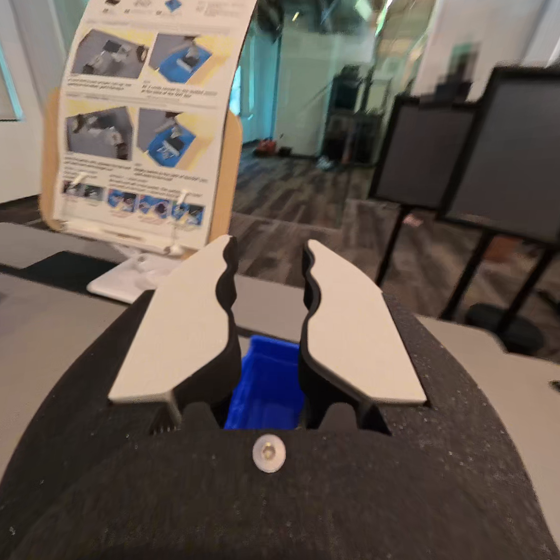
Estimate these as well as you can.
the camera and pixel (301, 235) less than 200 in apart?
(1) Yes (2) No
1
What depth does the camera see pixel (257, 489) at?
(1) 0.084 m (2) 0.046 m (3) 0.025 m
2
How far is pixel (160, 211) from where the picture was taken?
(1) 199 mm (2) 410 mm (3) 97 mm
2
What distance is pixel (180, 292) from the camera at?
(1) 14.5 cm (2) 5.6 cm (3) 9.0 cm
3
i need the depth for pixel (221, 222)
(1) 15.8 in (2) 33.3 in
1
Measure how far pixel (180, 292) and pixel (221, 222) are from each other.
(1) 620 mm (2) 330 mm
2
